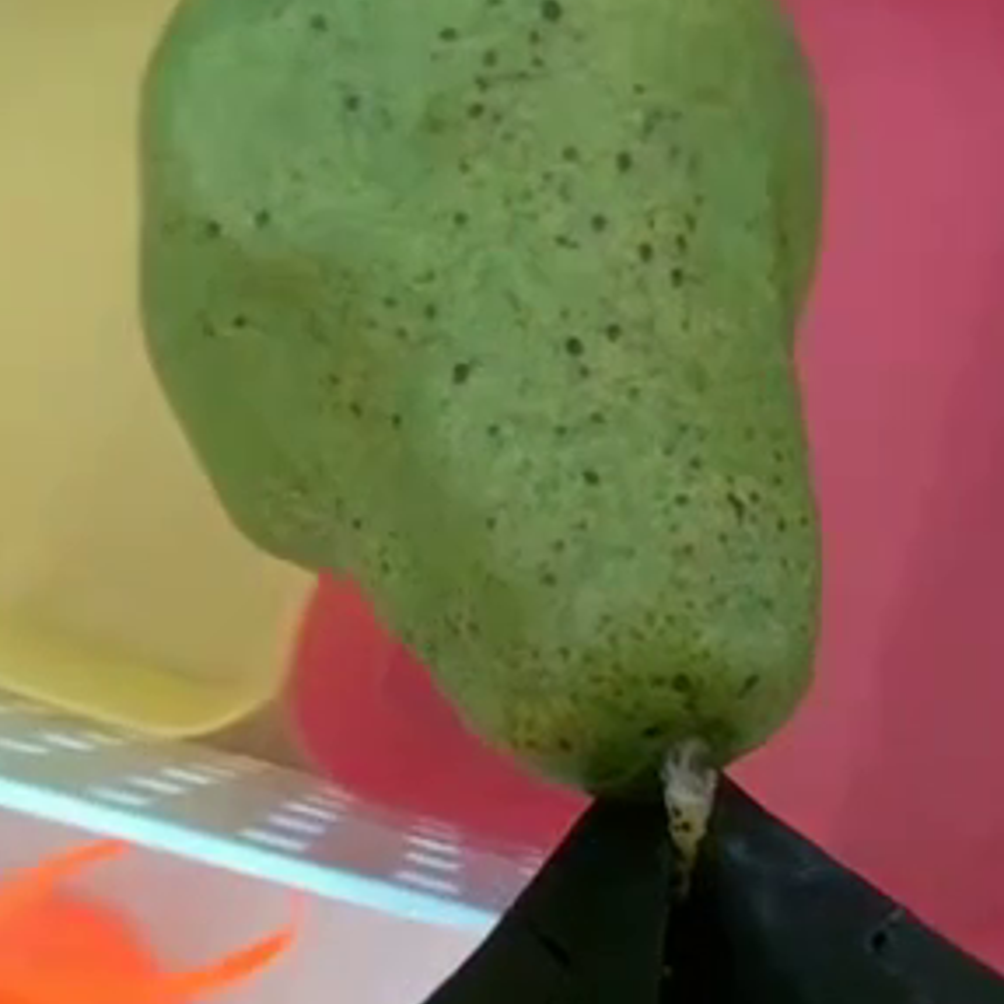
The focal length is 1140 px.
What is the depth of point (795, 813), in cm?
25.4
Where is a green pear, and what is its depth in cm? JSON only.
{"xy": [484, 162], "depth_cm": 9.8}
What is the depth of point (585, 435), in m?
0.096
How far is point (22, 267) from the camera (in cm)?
25.0
